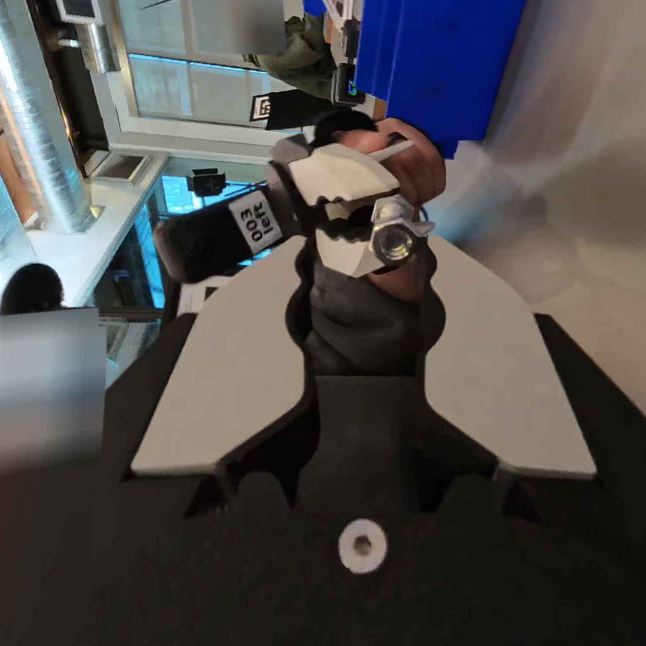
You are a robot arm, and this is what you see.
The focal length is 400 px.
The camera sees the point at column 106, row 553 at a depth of 0.060 meters.
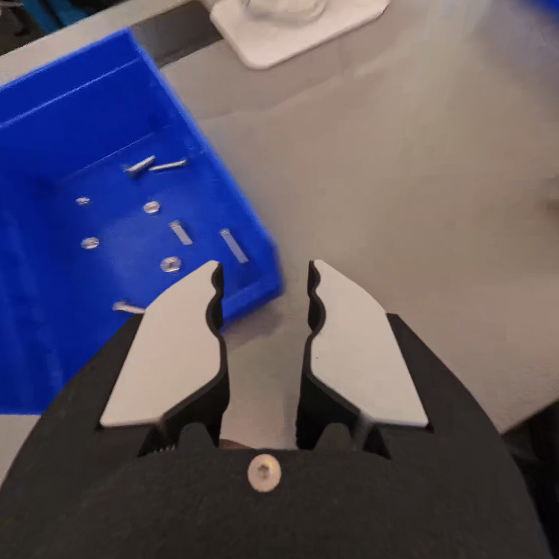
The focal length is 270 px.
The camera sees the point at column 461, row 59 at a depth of 0.365 meters.
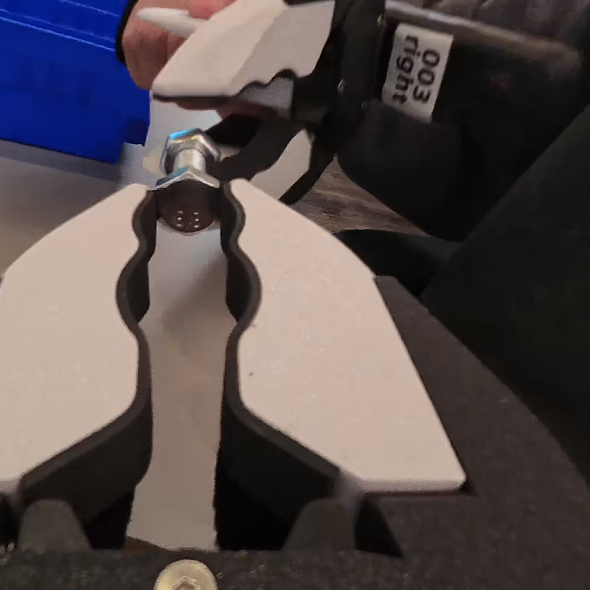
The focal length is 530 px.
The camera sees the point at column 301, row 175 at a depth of 0.237 meters.
